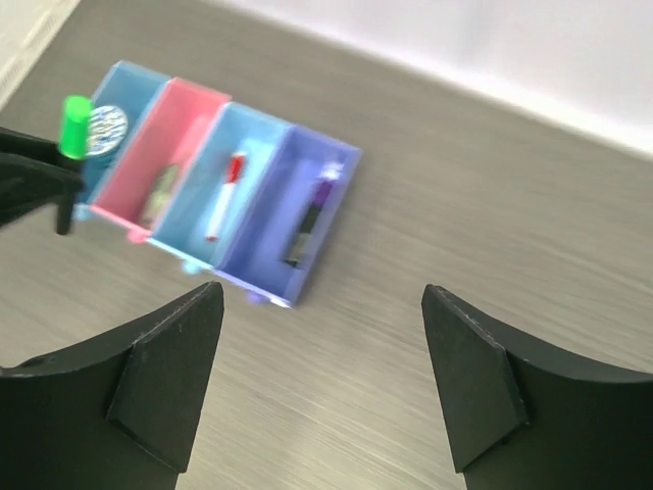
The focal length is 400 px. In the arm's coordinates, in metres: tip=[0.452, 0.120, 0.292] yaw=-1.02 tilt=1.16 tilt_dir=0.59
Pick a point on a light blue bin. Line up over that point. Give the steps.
Light blue bin: at (246, 130)
Where the gripper would land: (350, 336)
Offset right in the picture ≈ -0.116 m
Offset up in the picture ≈ 0.231 m
Picture right, in the arm's axes = (cos(yaw), sin(yaw)) = (cos(-1.02), sin(-1.02)) = (0.523, -0.852)
Picture up, in the arm's axes = (-sin(yaw), cos(yaw)) = (0.852, 0.523)
Move = offset right × picture right + offset up × picture up = -0.116 × (0.523, -0.852) + 0.231 × (0.852, 0.523) = (0.136, 0.220) m
New position = tip + move = (0.452, 0.120) + (0.136, 0.220) = (0.588, 0.340) m
Length of the move = √(0.136² + 0.220²) = 0.259 m
Already lined up (within 0.02 m)? 0.259 ≥ 0.02, so no
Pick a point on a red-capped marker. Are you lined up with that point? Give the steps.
Red-capped marker: at (237, 163)
Where the gripper would land: (350, 336)
Offset right in the picture ≈ -0.127 m
Offset up in the picture ≈ 0.193 m
Picture right, in the arm's axes = (cos(yaw), sin(yaw)) = (cos(-1.02), sin(-1.02)) = (0.523, -0.852)
Picture up, in the arm's axes = (-sin(yaw), cos(yaw)) = (0.852, 0.523)
Move = offset right × picture right + offset up × picture up = -0.127 × (0.523, -0.852) + 0.193 × (0.852, 0.523) = (0.098, 0.209) m
New position = tip + move = (0.452, 0.120) + (0.098, 0.209) = (0.550, 0.329) m
Length of the move = √(0.098² + 0.209²) = 0.231 m
Lined up (within 0.02 m)? 0.231 ≥ 0.02, so no
